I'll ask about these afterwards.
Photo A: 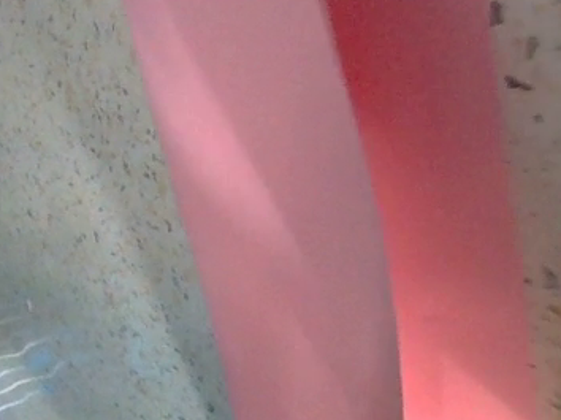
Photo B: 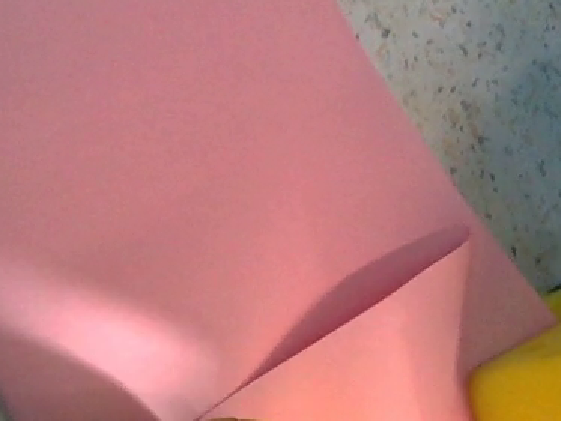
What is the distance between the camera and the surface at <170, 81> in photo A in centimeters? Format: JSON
{"result_cm": 16.0}
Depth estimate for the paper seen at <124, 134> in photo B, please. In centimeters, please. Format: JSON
{"result_cm": 9.9}
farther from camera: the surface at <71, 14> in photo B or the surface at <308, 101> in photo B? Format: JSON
{"result": "surface at <308, 101> in photo B"}
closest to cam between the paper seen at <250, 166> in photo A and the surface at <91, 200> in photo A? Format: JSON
{"result": "paper seen at <250, 166> in photo A"}
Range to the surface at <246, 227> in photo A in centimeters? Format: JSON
{"result_cm": 15.1}
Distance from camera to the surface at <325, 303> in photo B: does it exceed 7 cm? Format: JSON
{"result": true}
